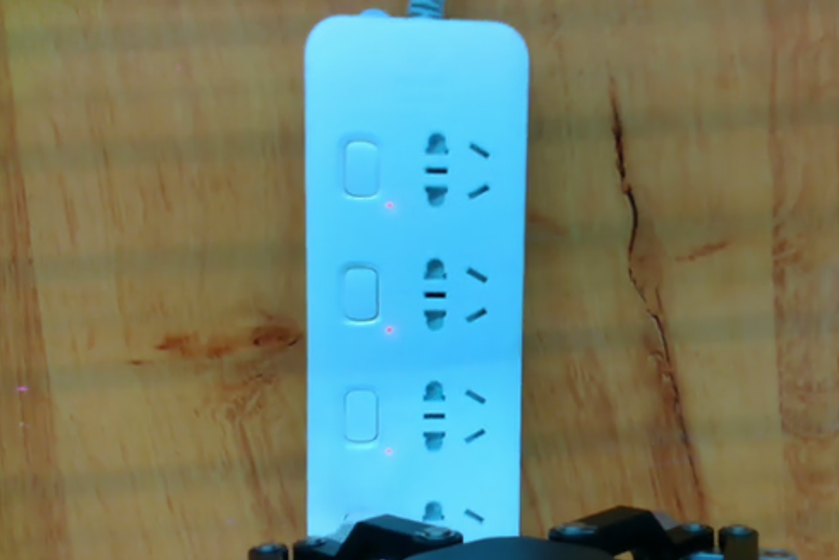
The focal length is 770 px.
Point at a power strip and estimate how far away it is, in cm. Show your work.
Position in the image: (414, 79)
Edge pixels: (308, 274), (522, 279)
Size in the image = sqrt((522 - 308)**2 + (279 - 274)**2) = 214 px
Real size ~ 7.3 cm
Depth = focal length * real size / size in the image = 770 * 7.3 / 214 = 26.3 cm
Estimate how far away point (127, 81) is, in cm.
28.0
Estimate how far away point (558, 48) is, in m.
0.289
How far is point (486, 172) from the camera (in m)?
0.263
